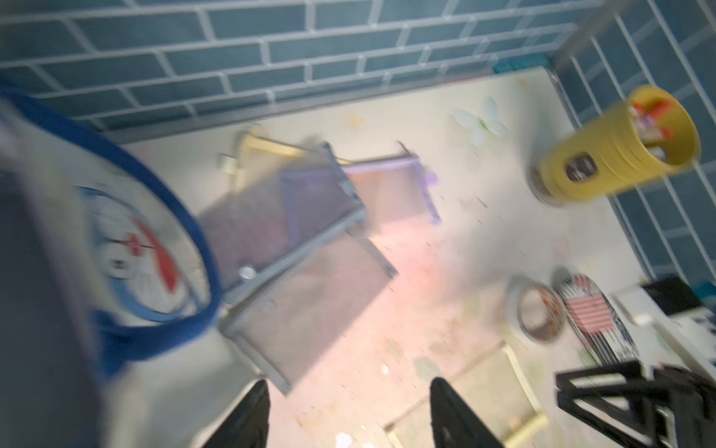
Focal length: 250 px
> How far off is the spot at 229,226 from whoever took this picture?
I'd estimate 35.1cm.
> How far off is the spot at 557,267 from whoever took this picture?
I'd estimate 45.0cm.
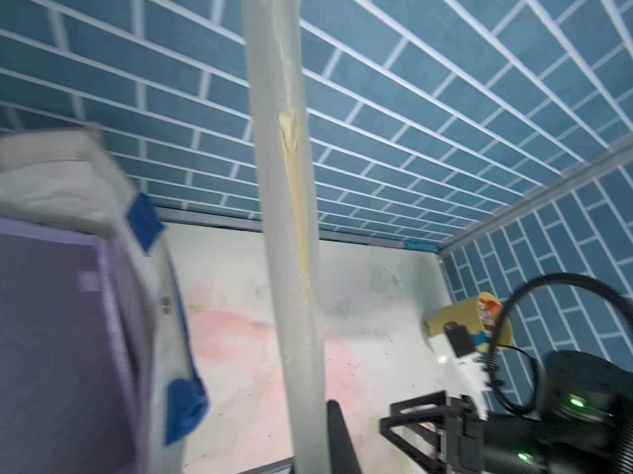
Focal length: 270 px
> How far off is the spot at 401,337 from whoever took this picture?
I'd estimate 61.2cm.
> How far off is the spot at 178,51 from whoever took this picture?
I'd estimate 28.8cm.
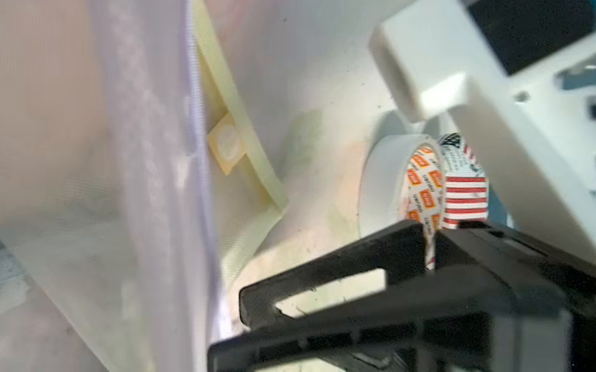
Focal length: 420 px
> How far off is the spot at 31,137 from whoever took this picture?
I'd estimate 11.7cm.
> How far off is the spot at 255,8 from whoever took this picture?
I'd estimate 19.7cm.
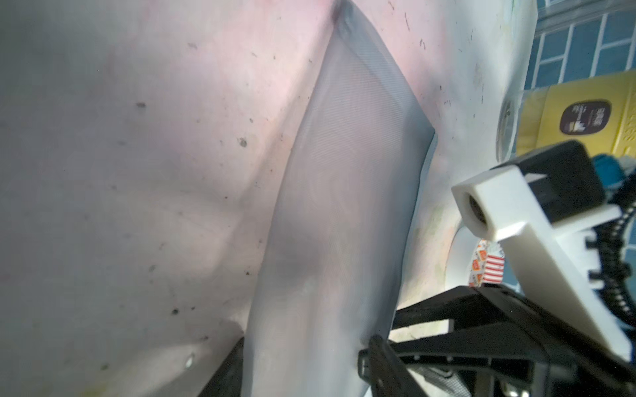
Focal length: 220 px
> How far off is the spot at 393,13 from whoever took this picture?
I'd estimate 12.6cm.
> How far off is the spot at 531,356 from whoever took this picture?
I'd estimate 10.4cm.
